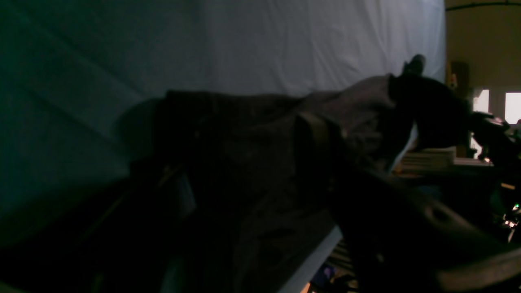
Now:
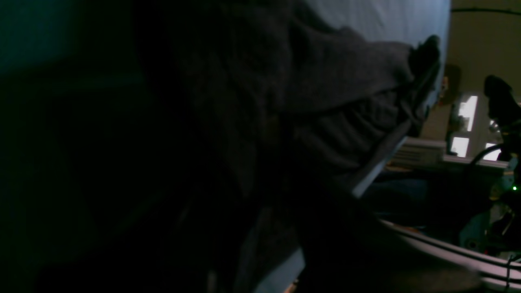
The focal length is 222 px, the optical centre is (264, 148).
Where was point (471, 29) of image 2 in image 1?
[473, 25]
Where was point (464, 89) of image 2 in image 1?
[474, 84]
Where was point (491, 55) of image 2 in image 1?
[498, 48]
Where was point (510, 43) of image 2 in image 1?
[515, 33]
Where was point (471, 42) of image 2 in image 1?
[475, 38]
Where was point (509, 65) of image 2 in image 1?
[518, 55]
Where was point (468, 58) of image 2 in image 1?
[474, 54]
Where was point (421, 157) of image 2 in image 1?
[433, 162]
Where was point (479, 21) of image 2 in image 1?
[479, 16]
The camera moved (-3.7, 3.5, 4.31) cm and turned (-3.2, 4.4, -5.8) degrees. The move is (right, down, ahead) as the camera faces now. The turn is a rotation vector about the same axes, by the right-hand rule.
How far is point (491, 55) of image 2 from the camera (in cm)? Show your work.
Match in image 1: (498, 48)
Lens distortion: too large to triangulate
Estimated depth ≈ 137.3 cm
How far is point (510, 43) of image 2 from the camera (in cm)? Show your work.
Match in image 1: (515, 33)
Lens distortion: too large to triangulate
Estimated depth ≈ 132.5 cm
